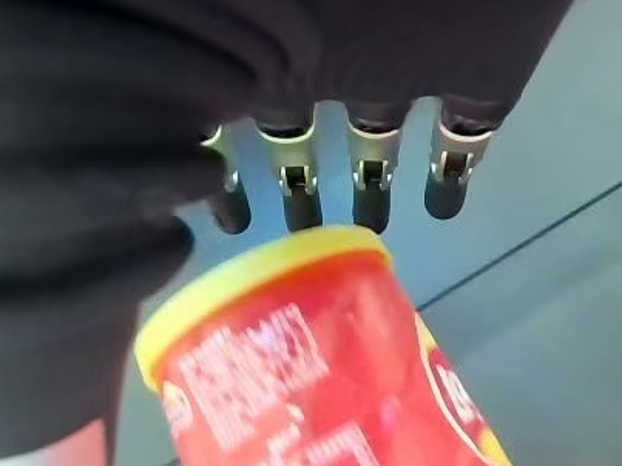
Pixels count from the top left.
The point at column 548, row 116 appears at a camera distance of twelve inches.
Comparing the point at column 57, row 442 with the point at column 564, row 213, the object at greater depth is the point at column 564, row 213.
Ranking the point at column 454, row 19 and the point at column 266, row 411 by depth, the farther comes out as the point at column 266, row 411.
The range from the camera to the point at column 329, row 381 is four inches.
